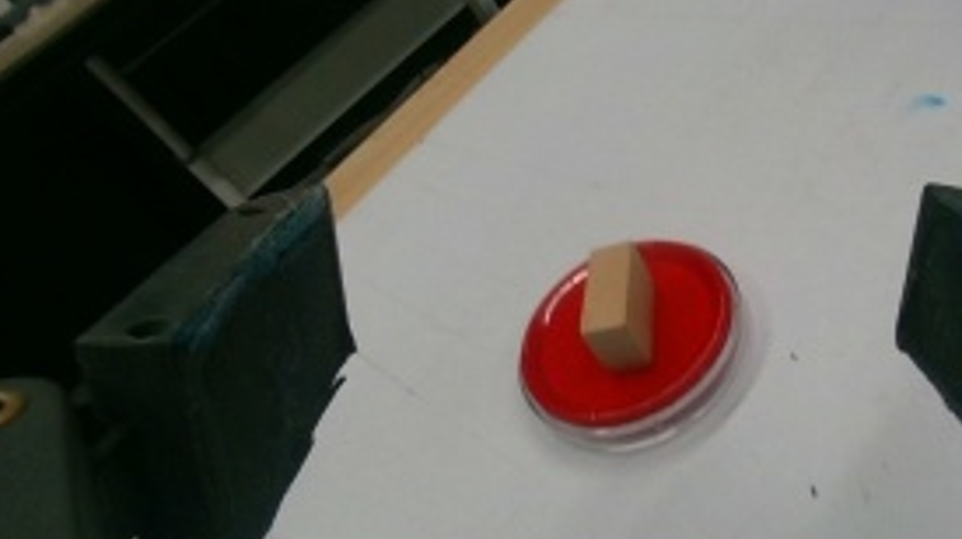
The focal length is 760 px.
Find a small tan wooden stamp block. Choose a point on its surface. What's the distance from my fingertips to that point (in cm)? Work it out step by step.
Where the fingertips would meet: pixel (618, 247), depth ≈ 10.8 cm
Small tan wooden stamp block: pixel (617, 302), depth ≈ 23.1 cm
Forward = object depth − fingertip depth = 23.1 − 10.8 = 12.3 cm
Right of the fingertips ≈ 0.5 cm
Down from the fingertips ≈ 1.1 cm
Straight-line distance = √(forward² + right² + down²) = √(12.3² + 0.5² + 1.1²) = 12.4 cm
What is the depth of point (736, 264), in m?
0.272
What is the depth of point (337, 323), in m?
0.105
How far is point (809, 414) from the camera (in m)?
0.220
